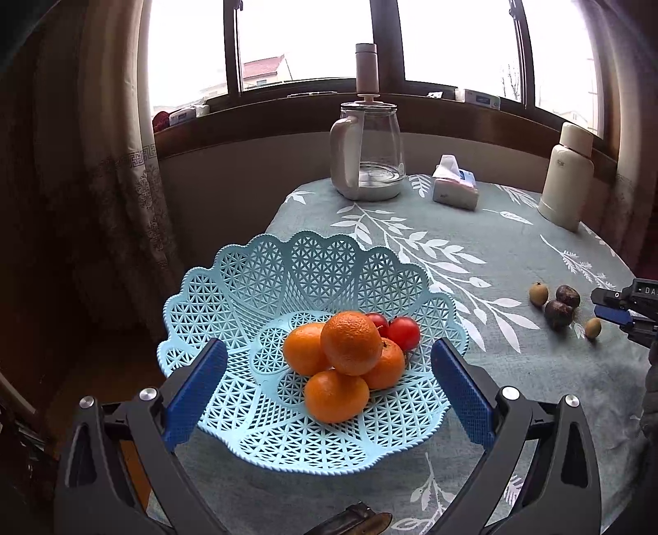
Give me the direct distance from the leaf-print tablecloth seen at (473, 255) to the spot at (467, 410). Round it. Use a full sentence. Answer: The straight-line distance between the leaf-print tablecloth seen at (473, 255) and the spot at (467, 410) is 29 cm.
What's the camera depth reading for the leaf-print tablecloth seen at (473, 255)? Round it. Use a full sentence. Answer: The camera's distance to the leaf-print tablecloth seen at (473, 255) comes out to 31 cm.
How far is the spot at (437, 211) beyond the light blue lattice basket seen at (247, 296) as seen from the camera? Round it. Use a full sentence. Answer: The additional distance from the camera to the spot at (437, 211), beyond the light blue lattice basket seen at (247, 296), is 19 cm.
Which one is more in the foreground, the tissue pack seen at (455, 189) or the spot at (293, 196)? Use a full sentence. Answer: For the tissue pack seen at (455, 189) versus the spot at (293, 196), closer to the camera is the tissue pack seen at (455, 189).
